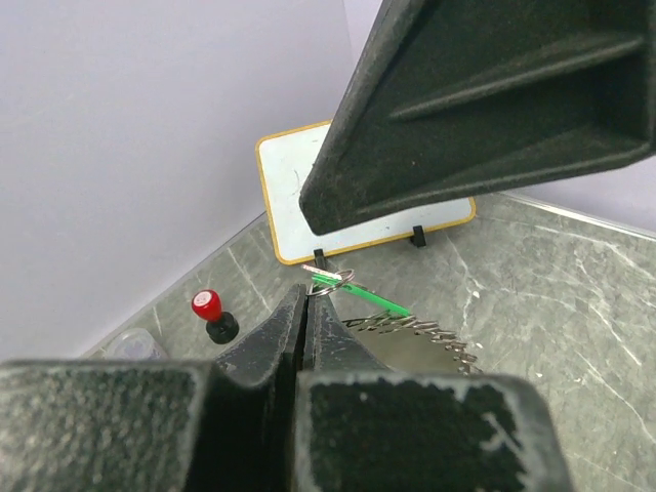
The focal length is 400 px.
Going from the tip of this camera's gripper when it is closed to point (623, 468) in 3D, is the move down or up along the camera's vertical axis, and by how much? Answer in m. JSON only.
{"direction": "down", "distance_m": 0.175}

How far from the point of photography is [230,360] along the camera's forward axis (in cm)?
8.1

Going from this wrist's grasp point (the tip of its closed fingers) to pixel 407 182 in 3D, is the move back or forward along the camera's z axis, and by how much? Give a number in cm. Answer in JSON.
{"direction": "back", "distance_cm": 4.7}

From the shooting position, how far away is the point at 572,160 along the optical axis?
9.0cm

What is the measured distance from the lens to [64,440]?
0.102 ft

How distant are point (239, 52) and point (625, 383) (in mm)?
643

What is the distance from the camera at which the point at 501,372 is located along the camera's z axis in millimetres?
435

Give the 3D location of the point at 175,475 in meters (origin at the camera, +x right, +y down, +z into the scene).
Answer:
(-0.012, 0.018, 0.032)

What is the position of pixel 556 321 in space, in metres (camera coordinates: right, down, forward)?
(0.267, 0.085, 0.464)

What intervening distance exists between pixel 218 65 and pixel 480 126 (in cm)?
58.3

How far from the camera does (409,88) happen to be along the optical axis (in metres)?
0.090

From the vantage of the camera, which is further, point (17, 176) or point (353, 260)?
point (353, 260)

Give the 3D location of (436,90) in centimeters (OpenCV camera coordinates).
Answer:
(2.5, -3.6, 9.0)

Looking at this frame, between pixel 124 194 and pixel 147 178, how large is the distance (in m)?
0.038

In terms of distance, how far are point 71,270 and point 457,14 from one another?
1.997 ft

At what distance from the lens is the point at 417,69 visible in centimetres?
8.8

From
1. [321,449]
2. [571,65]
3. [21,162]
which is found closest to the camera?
[321,449]

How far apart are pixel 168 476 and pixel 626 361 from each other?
20.22 inches

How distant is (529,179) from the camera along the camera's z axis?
93 millimetres

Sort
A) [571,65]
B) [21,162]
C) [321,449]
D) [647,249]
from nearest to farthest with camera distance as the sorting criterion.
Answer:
[321,449] → [571,65] → [21,162] → [647,249]

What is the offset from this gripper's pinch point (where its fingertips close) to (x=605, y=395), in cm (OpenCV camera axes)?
(27.6, 12.7, 24.7)

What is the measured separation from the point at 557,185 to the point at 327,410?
27.52 inches

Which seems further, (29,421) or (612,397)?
(612,397)

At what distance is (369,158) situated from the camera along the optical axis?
3.90 inches

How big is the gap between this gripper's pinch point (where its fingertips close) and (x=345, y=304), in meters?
0.403

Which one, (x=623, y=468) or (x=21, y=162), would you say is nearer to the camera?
(x=623, y=468)

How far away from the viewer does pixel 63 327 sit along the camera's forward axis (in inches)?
22.49
